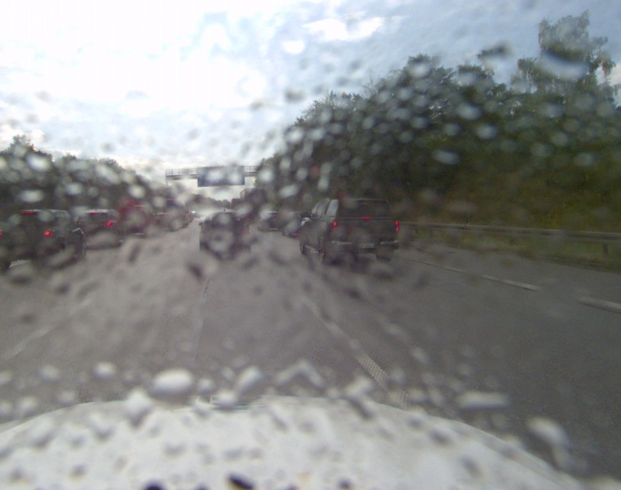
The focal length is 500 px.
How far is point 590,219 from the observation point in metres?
23.6

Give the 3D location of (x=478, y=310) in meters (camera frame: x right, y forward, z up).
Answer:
(2.31, 7.88, -0.91)

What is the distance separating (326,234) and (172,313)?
650 centimetres

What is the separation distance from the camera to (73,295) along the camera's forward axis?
8604 mm

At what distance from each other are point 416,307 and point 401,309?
9.8 inches

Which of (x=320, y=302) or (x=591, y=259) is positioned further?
(x=591, y=259)

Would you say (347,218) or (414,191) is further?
(414,191)

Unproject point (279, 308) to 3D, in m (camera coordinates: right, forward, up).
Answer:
(-0.53, 7.59, -0.93)

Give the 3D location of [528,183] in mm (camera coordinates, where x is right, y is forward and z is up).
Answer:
(11837, 30793, 3548)

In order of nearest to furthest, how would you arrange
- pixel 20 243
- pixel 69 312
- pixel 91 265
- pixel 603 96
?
pixel 69 312 → pixel 20 243 → pixel 91 265 → pixel 603 96

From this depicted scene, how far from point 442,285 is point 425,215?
83.2 feet

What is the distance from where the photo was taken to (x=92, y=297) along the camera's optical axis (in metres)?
8.33

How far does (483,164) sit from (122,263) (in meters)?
28.3

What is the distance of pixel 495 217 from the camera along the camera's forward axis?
29919 mm

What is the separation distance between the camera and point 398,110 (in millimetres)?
39370

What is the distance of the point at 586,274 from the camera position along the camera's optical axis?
471 inches

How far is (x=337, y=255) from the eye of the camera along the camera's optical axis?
13050 mm

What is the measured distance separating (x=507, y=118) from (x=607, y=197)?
22137 millimetres

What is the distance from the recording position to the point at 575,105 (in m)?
54.5

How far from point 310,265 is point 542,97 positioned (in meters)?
51.6

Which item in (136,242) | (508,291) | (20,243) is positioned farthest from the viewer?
(136,242)

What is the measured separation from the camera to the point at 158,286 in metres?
9.37

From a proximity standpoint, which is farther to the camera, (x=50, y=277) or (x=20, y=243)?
(x=20, y=243)
